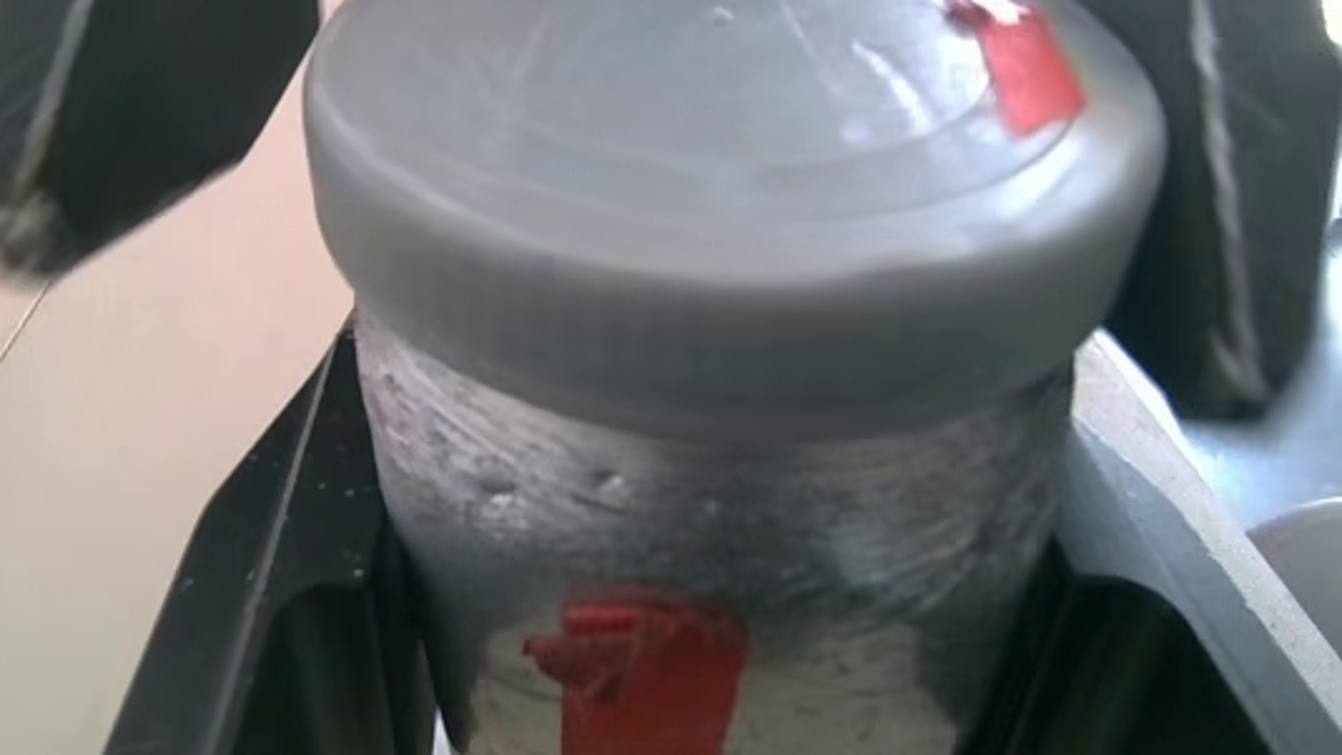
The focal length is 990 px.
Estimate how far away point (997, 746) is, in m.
0.066
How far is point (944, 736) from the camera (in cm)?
6.5
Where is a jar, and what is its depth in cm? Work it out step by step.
Location: (718, 643)
Edge pixels: (361, 374), (1068, 356)
Size in pixels = √((1068 - 361)² + (374 - 356)²) = 707 px
Physical size ≈ 4.1 cm
Depth = focal length × physical size / size in pixels = 990 × 4.1 / 707 = 5.7 cm
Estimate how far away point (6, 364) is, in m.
0.339
